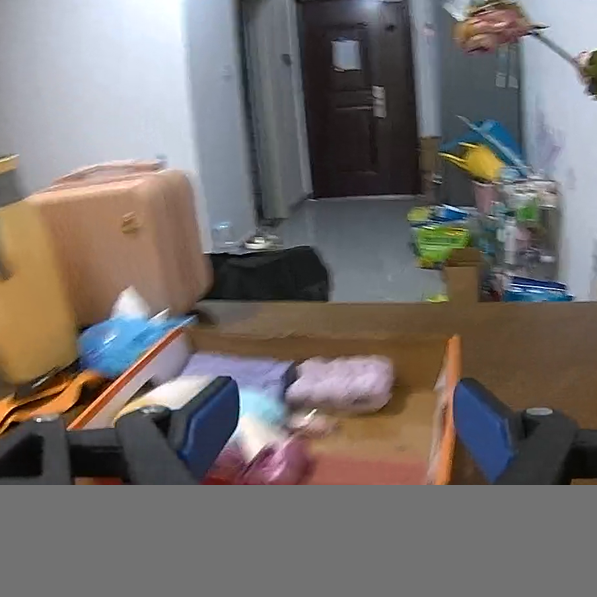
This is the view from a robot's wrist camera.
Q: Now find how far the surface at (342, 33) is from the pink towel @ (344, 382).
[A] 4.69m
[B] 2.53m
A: [A] 4.69m
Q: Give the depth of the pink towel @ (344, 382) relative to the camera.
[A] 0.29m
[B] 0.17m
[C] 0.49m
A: [C] 0.49m
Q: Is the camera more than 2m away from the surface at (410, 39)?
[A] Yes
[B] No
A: [A] Yes
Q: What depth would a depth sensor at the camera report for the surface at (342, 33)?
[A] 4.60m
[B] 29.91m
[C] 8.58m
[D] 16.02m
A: [A] 4.60m
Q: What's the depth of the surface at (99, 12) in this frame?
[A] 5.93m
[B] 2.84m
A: [B] 2.84m
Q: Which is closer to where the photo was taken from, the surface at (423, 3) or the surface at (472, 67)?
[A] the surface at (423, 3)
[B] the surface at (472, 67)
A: [B] the surface at (472, 67)
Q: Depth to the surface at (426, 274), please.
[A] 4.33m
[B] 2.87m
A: [B] 2.87m
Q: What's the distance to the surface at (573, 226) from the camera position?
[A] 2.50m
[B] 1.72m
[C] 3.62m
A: [B] 1.72m
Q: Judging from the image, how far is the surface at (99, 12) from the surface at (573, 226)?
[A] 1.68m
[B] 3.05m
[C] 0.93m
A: [B] 3.05m
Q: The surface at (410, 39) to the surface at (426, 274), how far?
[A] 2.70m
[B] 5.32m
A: [A] 2.70m
